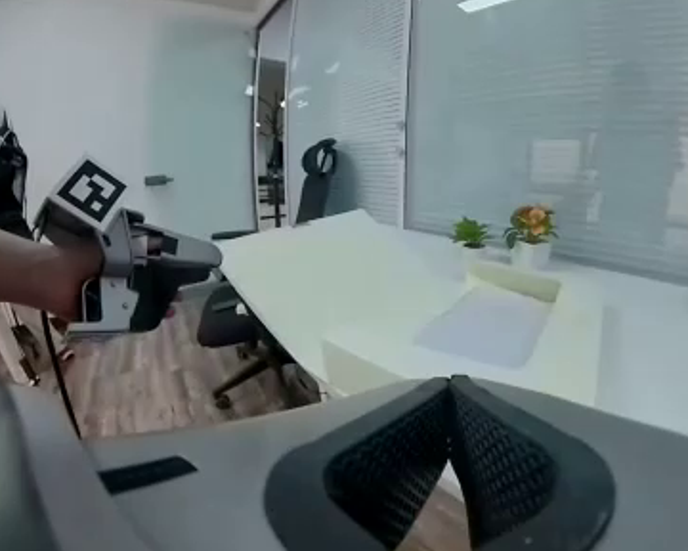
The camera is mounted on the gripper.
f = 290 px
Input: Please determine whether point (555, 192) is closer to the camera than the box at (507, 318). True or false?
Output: False
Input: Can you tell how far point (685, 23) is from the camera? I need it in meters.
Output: ~0.165 m
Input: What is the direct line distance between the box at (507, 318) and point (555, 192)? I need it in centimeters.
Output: ~42.5 cm
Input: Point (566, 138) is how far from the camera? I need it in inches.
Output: ~19.0 in
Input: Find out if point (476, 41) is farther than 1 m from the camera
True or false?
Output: False
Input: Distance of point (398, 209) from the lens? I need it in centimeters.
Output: ~102.7 cm
